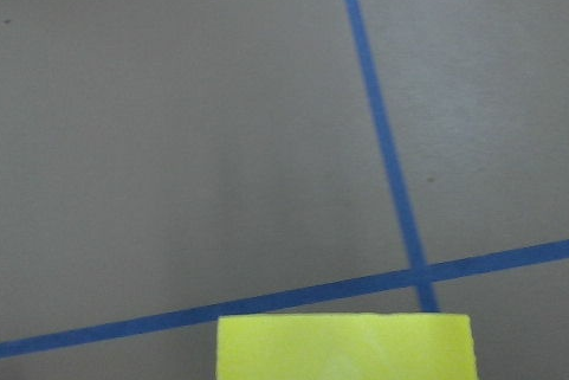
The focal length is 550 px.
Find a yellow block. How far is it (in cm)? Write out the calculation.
Position in the image: (421, 369)
Opposite edges: (218, 375), (476, 375)
Size in pixels = 476 − 218 = 258 px
True size ≈ 6.0 cm
Distance = focal length × true size / size in pixels = 550 × 6.0 / 258 = 12.8 cm
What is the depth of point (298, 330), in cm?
13.6
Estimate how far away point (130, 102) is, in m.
0.407
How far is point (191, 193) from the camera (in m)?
0.361
